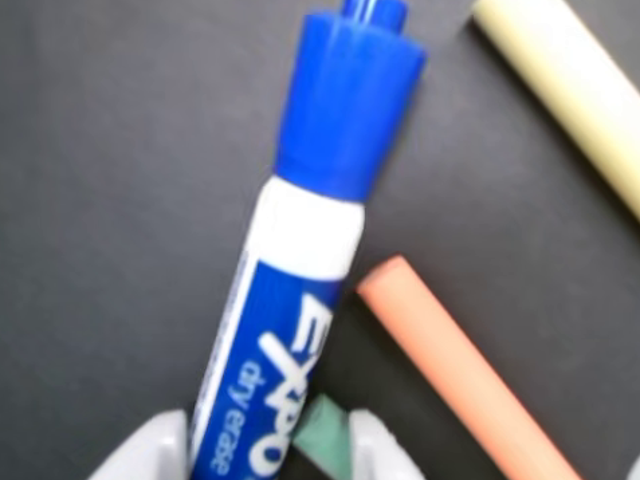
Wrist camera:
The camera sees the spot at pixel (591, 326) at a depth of 7.3 centimeters.
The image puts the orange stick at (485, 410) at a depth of 7.2 centimeters.
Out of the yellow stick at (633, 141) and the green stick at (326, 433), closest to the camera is the yellow stick.
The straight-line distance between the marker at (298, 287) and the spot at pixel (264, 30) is 3.9 centimeters.
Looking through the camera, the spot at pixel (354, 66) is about 5.4 centimeters away.
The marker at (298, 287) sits 6.4 centimeters from the camera.
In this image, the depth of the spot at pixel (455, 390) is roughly 7.2 centimeters.
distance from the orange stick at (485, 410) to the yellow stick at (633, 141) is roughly 4.3 centimeters
